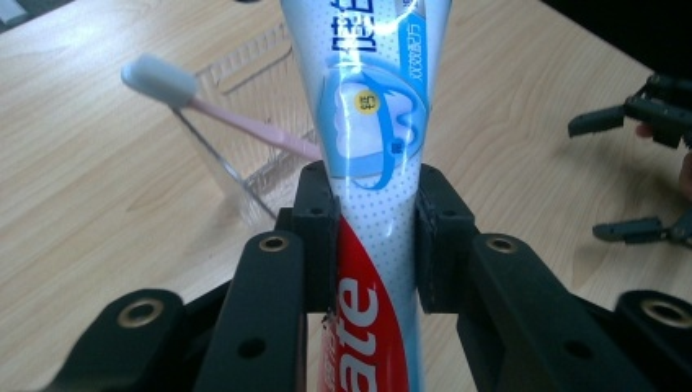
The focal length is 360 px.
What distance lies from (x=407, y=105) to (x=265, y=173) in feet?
0.688

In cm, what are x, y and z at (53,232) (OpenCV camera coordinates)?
(-20.4, 2.5, 24.5)

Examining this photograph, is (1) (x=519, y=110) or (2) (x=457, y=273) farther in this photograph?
(1) (x=519, y=110)

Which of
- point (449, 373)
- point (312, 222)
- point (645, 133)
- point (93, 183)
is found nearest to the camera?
point (312, 222)

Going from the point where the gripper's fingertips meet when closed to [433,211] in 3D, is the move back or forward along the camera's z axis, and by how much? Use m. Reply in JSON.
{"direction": "back", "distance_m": 0.026}

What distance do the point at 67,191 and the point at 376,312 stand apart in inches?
10.77

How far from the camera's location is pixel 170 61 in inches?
12.43

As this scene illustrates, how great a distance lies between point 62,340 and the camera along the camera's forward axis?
8.66 inches

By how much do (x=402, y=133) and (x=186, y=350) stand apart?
66 mm

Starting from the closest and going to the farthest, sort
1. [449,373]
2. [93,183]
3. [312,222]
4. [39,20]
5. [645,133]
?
[312,222] < [449,373] < [93,183] < [645,133] < [39,20]

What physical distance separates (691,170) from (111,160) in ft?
1.444

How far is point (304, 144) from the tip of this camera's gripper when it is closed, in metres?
0.122

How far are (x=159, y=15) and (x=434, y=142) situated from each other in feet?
0.941

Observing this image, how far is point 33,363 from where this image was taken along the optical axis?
0.214 metres

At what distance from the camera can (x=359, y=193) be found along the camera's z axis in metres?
0.088

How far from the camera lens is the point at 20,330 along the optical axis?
8.65 inches

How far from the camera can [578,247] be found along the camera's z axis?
291 millimetres

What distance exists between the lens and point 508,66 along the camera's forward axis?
1.200 feet

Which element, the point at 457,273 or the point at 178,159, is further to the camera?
the point at 178,159

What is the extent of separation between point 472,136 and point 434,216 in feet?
0.875

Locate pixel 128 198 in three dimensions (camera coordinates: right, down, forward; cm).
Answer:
(-16.2, 0.2, 26.1)

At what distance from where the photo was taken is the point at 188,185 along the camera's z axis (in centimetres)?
27.1

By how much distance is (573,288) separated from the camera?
0.276 m

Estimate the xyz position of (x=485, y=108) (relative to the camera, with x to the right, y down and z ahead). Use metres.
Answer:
(0.133, -0.084, 0.338)

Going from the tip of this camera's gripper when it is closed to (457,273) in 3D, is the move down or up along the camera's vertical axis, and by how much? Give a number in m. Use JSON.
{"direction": "down", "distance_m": 0.023}

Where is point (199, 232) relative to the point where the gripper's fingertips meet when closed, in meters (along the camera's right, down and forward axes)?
(-0.111, 0.031, 0.150)

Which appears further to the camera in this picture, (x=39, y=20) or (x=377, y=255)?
(x=39, y=20)
